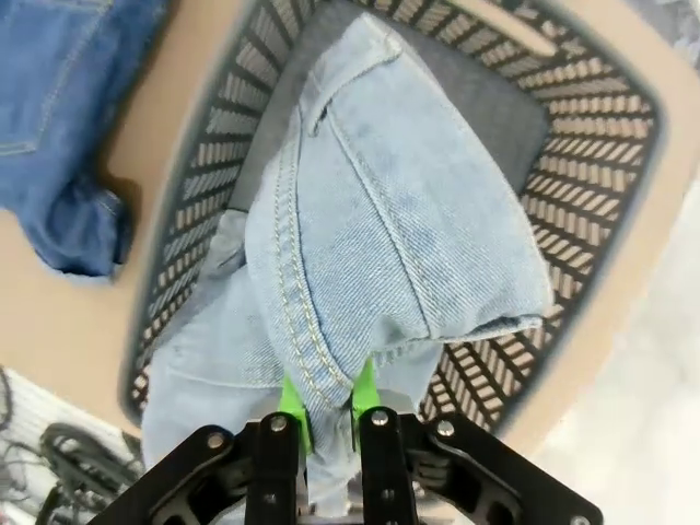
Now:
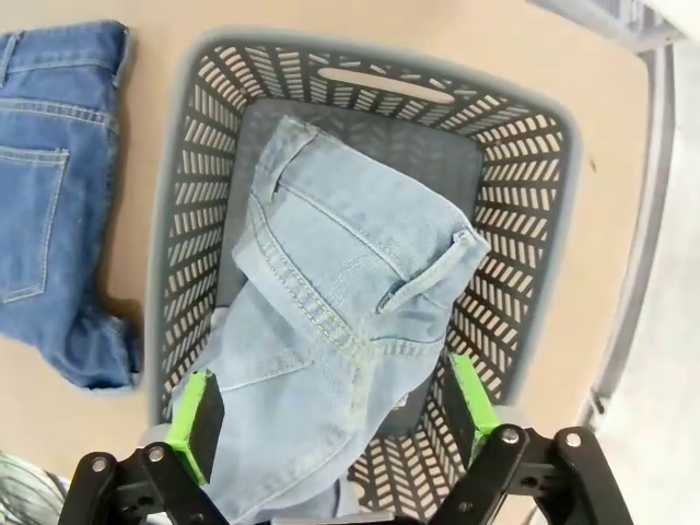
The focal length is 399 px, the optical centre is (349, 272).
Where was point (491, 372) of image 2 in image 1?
[518, 345]
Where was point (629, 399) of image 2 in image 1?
[583, 420]
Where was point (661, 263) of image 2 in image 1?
[648, 297]
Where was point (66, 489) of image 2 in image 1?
[10, 383]
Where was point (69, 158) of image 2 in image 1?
[112, 6]
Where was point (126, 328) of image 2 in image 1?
[122, 209]
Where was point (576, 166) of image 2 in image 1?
[659, 157]
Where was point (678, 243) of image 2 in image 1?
[670, 284]
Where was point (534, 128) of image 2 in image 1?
[621, 109]
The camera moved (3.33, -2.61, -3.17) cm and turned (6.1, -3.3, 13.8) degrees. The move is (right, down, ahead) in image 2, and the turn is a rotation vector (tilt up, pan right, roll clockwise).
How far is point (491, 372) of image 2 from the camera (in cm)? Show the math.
Match in image 1: (518, 345)
Lens distortion: too large to triangulate
Estimated depth ≈ 25.0 cm
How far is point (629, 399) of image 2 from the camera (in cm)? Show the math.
Match in image 1: (583, 420)
Lens distortion: too large to triangulate
Estimated depth ≈ 120.6 cm
